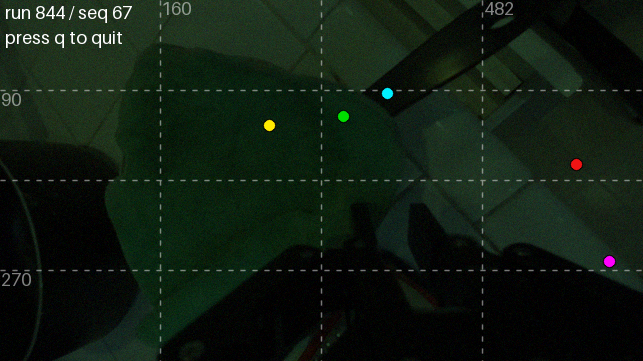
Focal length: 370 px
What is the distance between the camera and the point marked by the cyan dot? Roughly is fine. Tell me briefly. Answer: Depth: 19 centimetres.
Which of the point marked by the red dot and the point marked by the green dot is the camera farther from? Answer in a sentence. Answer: It's the point marked by the red dot.
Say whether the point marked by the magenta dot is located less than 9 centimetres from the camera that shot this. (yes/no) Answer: No
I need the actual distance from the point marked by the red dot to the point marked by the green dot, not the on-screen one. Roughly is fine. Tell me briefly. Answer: Best guess: 106 centimetres.
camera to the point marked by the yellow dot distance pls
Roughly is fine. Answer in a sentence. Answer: The camera is 19 centimetres from the point marked by the yellow dot.
